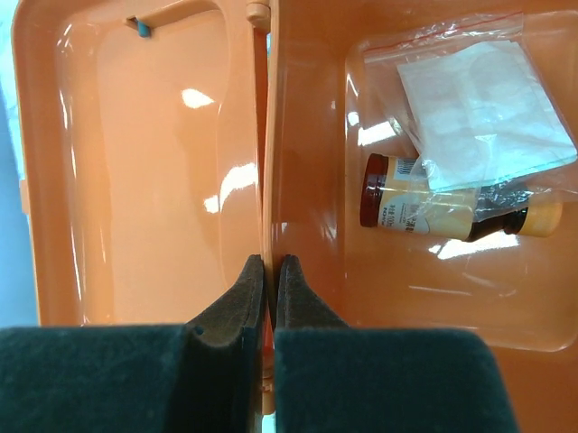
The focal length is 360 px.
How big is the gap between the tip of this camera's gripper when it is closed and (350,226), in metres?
0.09

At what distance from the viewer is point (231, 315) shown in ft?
0.28

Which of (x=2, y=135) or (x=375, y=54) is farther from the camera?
(x=2, y=135)

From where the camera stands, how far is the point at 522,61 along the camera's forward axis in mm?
183

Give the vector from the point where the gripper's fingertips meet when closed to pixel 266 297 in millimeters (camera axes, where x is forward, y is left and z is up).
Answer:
(-50, 1, -2)

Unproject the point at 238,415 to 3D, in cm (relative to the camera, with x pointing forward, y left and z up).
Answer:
(6.1, 0.9, -3.4)

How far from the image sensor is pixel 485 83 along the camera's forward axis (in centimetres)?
18.4

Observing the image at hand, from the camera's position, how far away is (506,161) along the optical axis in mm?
167

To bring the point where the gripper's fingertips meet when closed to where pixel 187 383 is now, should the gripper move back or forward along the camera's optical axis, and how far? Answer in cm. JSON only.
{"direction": "back", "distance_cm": 11.2}

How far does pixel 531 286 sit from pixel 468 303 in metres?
0.04

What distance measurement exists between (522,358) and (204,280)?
18.8cm

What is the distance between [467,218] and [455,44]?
10.4 centimetres

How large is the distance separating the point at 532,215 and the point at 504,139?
0.04 m

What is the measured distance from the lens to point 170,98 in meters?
0.19

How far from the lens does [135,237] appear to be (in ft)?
0.69

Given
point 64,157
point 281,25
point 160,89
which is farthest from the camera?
point 64,157

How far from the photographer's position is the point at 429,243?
0.708ft

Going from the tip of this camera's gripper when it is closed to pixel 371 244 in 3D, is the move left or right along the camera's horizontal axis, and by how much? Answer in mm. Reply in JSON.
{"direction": "right", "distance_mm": 58}

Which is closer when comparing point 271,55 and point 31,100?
point 271,55

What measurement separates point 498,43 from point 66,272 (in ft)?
0.95

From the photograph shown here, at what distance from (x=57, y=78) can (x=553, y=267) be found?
30.7 centimetres

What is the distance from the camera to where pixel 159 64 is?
0.19 meters

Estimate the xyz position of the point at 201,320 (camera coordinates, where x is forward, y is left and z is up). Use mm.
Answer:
(83, 21, -24)

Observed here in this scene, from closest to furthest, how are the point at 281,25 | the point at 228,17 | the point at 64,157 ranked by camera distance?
the point at 281,25
the point at 228,17
the point at 64,157

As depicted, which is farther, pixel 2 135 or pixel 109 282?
pixel 2 135

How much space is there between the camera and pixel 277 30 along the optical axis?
12.1 centimetres

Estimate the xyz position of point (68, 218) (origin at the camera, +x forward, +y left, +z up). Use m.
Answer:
(0.219, 0.139, 0.000)
